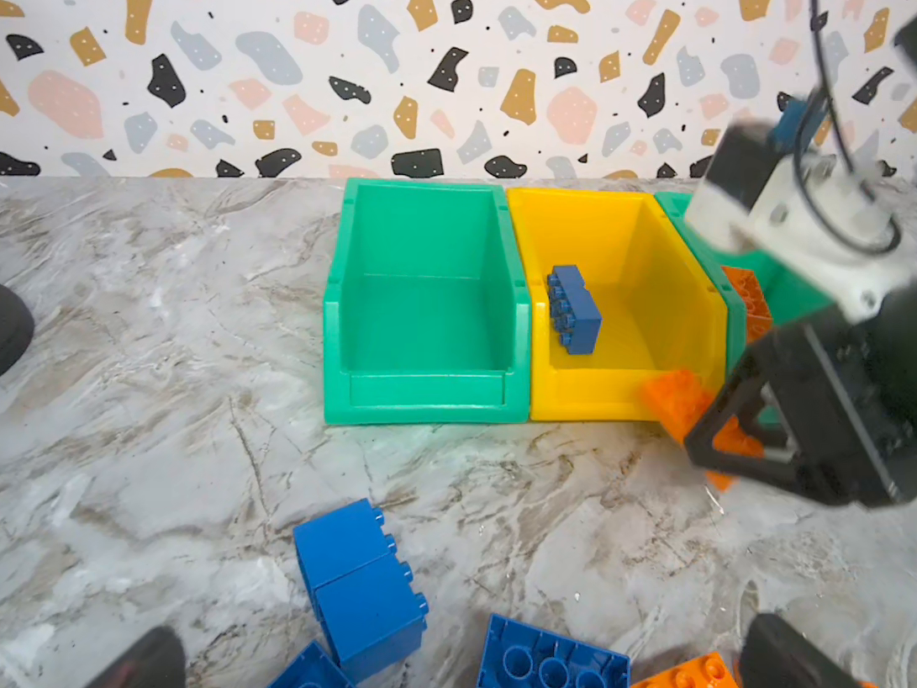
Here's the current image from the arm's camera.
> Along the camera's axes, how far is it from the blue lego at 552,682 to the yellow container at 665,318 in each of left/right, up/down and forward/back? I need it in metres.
Right: 0.105 meters, up: 0.152 meters, forward: 0.156 meters.
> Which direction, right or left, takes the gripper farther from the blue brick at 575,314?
Left.
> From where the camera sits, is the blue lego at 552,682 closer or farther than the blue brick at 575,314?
Closer.
